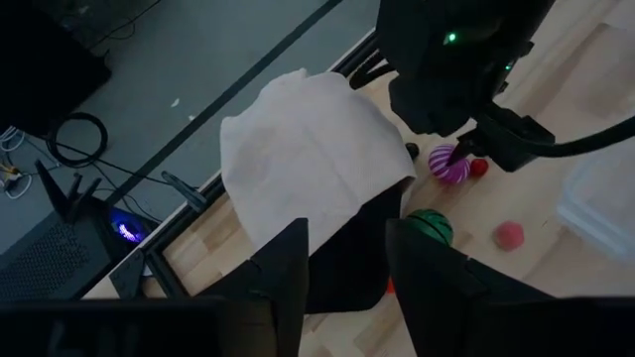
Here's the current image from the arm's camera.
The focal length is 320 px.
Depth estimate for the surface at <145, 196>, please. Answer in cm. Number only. 153.6
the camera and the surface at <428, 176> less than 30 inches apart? yep
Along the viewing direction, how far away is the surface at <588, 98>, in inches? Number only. 17.7
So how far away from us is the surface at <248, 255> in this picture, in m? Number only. 0.465
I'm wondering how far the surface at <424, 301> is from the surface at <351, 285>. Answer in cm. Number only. 29.2
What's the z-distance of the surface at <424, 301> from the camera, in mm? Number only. 77
